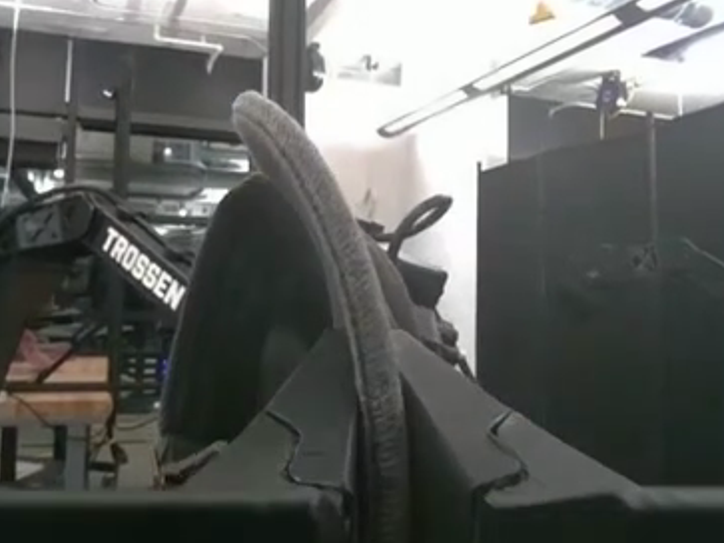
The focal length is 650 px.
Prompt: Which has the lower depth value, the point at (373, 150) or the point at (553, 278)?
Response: the point at (553, 278)

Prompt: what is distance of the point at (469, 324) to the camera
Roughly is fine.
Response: approximately 3.7 m

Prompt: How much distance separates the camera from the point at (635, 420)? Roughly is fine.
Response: approximately 2.3 m

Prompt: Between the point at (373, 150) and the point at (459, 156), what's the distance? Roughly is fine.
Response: approximately 0.6 m

